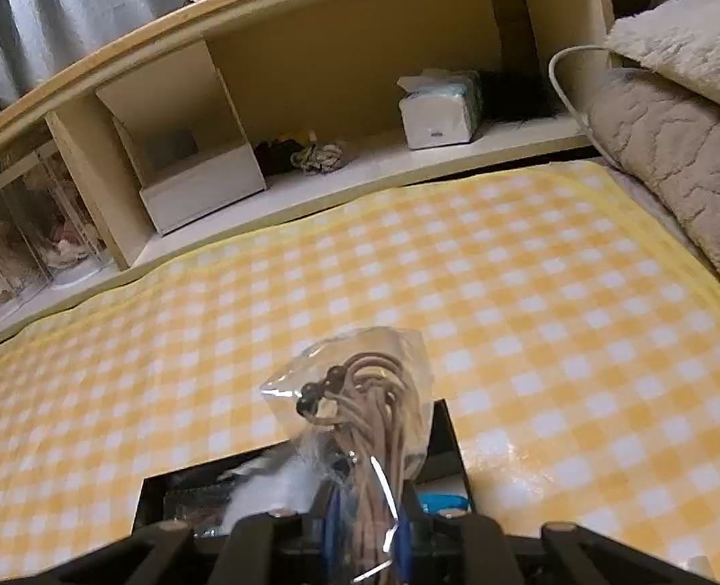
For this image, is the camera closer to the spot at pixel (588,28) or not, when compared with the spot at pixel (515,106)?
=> yes
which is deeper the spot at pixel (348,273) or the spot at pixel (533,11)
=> the spot at pixel (533,11)
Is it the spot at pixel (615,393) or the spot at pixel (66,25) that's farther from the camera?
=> the spot at pixel (66,25)
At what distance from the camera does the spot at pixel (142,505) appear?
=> 10.6 inches
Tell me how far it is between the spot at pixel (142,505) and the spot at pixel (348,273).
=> 12.0 inches
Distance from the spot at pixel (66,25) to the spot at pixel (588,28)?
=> 33.4 inches
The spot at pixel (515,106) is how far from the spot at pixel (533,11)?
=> 7.8 inches
